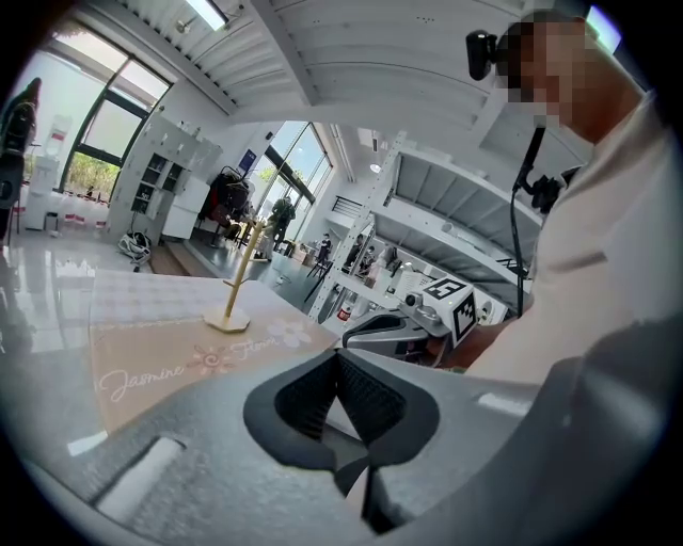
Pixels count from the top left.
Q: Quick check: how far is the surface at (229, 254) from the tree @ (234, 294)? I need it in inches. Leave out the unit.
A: 116.8
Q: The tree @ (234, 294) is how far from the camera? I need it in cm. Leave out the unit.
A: 45.1
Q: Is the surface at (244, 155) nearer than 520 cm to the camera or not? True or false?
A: true
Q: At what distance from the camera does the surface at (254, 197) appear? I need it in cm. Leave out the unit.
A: 389.4
